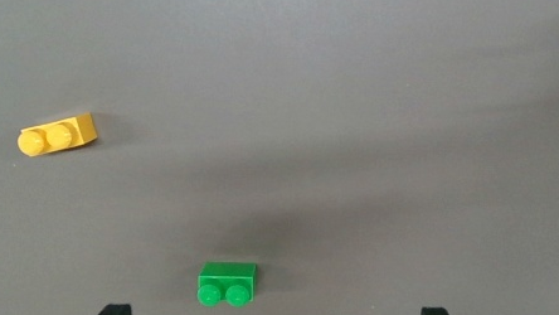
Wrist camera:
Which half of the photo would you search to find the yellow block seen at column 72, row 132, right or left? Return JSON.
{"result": "left"}

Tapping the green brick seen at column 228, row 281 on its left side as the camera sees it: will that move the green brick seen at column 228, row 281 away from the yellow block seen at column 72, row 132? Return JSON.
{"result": "yes"}

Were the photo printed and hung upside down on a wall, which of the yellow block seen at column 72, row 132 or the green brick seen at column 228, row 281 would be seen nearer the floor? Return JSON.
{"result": "the yellow block"}

